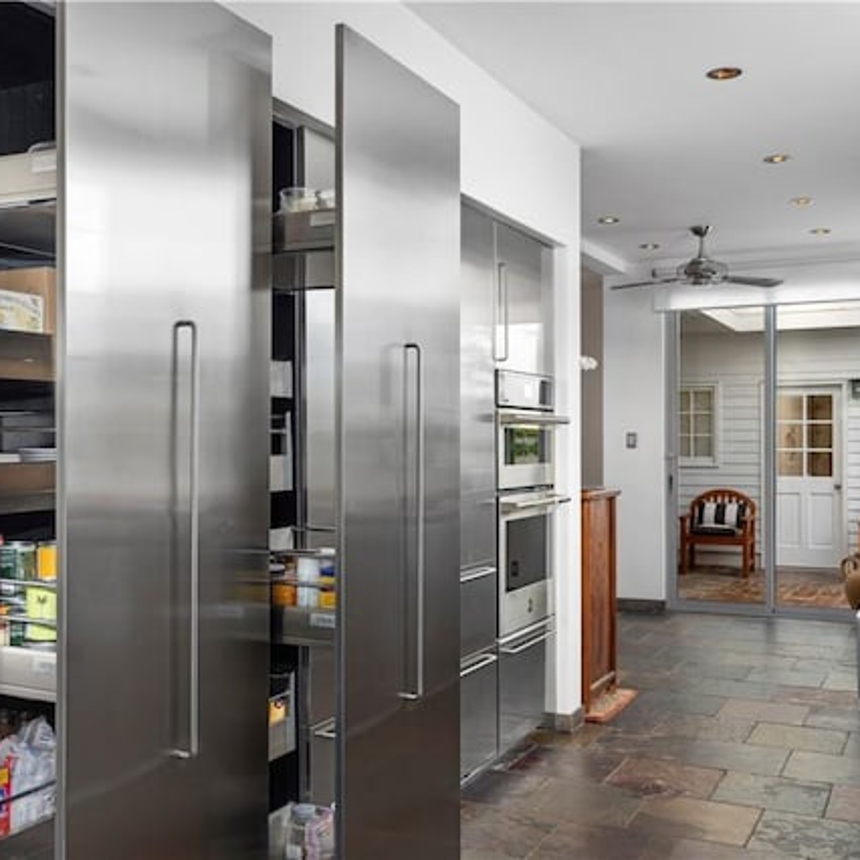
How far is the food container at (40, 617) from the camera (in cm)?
182.2
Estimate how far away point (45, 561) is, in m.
1.905
